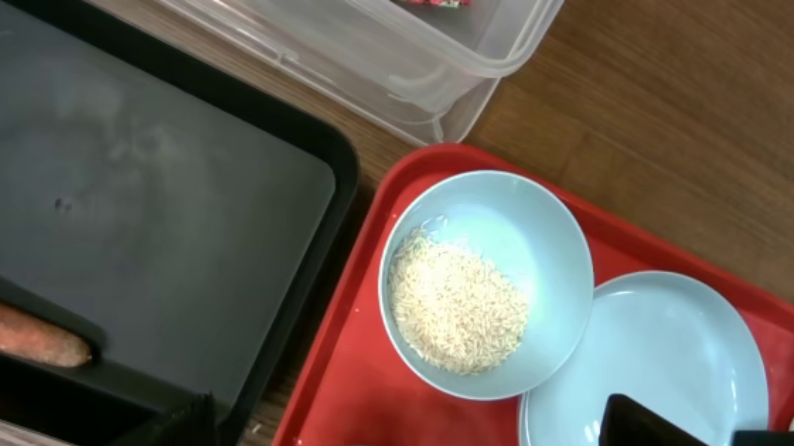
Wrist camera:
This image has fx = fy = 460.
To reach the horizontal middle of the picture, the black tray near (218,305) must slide right.
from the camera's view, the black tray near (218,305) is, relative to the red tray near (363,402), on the left.
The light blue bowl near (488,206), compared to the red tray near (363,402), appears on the right side in the image.
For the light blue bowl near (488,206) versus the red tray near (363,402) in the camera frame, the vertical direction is up.
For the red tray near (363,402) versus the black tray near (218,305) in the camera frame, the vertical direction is down.
